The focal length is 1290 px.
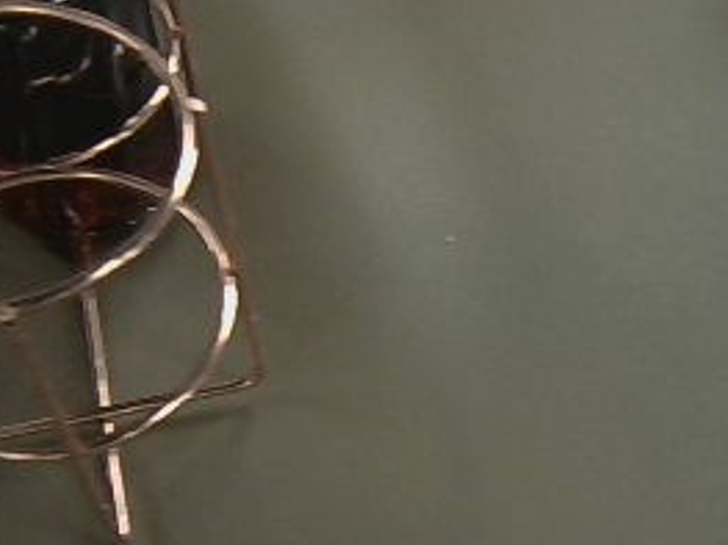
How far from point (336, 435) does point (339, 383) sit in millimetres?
17

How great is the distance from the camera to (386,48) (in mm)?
464

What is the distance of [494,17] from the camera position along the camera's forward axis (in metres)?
0.472

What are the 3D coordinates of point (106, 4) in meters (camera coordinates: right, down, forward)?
(-0.066, -0.070, 0.358)

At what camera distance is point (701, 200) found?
1.381 ft

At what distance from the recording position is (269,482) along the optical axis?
0.364 meters

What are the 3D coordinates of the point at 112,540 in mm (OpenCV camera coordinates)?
(-68, 73, 355)

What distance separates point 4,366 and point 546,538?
164 millimetres

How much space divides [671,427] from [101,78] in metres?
0.187

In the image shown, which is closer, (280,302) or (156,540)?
(156,540)

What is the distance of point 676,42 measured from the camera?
46.4 centimetres

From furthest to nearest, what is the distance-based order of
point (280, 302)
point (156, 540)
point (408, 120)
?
point (408, 120) → point (280, 302) → point (156, 540)

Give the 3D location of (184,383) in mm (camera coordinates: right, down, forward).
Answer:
(-52, 33, 383)

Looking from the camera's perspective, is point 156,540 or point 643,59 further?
point 643,59

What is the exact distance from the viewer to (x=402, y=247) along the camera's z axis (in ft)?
1.349

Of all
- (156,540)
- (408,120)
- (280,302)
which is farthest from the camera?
(408,120)

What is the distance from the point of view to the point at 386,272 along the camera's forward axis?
405mm

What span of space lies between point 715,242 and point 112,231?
18.9cm

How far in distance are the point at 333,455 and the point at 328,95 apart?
0.456 feet

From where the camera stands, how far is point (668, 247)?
1.344 ft

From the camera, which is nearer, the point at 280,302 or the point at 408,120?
the point at 280,302

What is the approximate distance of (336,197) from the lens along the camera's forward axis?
0.424m

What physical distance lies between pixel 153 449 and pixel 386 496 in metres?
0.067
